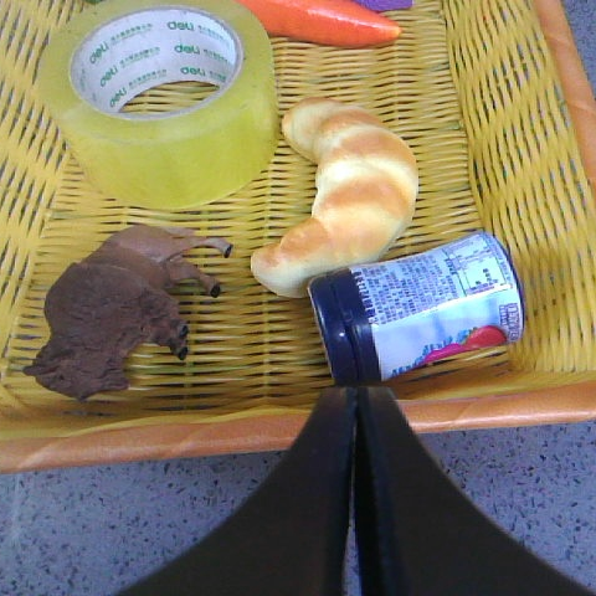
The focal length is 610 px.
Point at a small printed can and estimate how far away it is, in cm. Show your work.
Location: (399, 316)
Edge pixels: (322, 336), (518, 280)
Span in pixels = √((518 − 322)² + (336 − 280)²) = 204 px
True span ≈ 7.9 cm
Depth = focal length × true span ÷ span in pixels = 610 × 7.9 ÷ 204 = 23.6 cm
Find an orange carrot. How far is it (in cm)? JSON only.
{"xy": [343, 24], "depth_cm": 35.4}
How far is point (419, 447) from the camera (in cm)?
9.0
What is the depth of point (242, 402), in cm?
25.5
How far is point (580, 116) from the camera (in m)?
0.259
